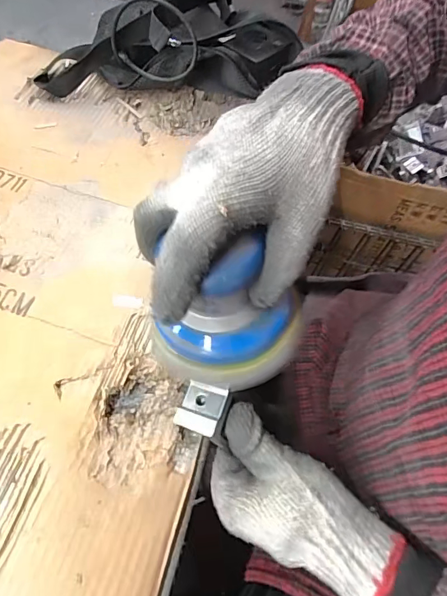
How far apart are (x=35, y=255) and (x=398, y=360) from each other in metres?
0.311

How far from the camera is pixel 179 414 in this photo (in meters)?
0.309

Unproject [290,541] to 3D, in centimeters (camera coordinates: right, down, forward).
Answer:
(4.3, 16.0, 30.7)

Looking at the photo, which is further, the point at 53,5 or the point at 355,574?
the point at 53,5

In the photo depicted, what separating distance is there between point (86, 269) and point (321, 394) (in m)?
0.266

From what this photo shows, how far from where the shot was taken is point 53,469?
0.947ft

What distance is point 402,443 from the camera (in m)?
0.300

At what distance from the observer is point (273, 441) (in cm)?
33.0

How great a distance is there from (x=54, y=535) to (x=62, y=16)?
62.5 cm

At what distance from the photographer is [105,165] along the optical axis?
414 mm

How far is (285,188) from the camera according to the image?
229 mm

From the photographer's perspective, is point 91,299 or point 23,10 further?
point 23,10

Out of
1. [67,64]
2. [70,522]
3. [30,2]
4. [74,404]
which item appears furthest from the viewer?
[30,2]

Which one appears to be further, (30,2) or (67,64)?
(30,2)

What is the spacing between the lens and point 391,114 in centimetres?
28.2

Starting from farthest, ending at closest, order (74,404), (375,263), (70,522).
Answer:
(375,263), (74,404), (70,522)

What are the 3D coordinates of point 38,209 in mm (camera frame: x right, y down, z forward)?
(-183, -88, 374)

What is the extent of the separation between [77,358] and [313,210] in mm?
214

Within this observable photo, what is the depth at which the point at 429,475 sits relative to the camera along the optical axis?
26.4cm

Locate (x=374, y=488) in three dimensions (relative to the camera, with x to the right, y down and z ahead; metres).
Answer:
(0.114, 0.142, 0.352)

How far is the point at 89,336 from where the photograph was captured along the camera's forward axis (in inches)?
13.05

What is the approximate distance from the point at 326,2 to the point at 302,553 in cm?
63.3

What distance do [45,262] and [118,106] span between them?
23.2cm
